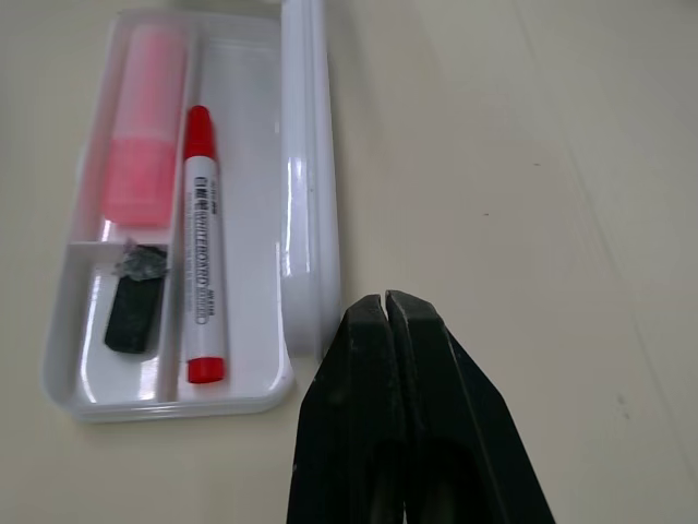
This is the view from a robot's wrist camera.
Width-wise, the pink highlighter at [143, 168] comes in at 3 centimeters.
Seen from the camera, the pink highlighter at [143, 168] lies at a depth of 18 centimeters.
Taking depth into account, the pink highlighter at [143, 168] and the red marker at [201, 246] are 4 centimeters apart.
